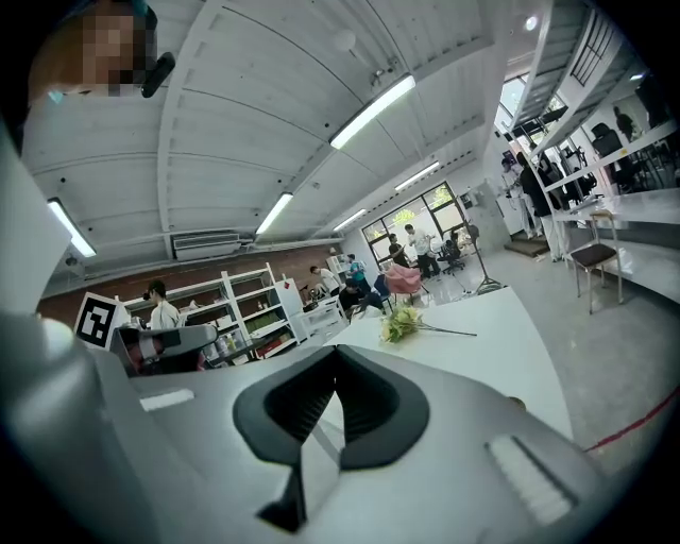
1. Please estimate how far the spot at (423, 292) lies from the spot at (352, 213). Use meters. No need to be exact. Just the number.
2.9
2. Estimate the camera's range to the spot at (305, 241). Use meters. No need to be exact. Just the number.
4.8
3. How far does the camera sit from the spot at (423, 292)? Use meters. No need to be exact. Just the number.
3.3
